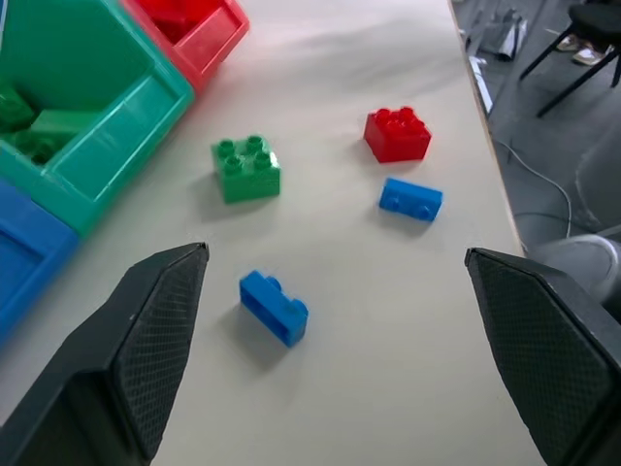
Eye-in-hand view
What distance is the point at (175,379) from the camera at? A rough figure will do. 8 centimetres
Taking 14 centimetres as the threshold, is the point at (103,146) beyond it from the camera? yes
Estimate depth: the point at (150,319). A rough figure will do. 7 centimetres
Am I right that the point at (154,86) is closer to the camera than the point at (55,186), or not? no
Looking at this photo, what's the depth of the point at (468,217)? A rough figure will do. 22 centimetres
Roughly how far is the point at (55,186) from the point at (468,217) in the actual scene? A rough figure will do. 20 centimetres
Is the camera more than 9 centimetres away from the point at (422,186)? yes
